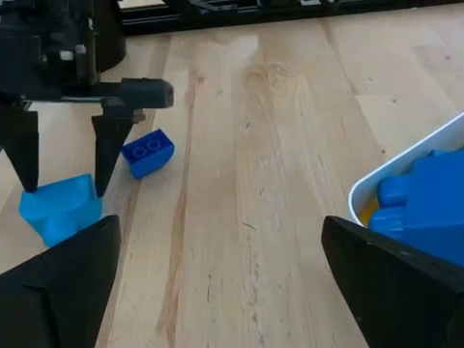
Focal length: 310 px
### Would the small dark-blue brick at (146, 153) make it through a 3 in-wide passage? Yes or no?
Yes.

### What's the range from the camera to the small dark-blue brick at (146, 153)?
Roughly 12.1 in.

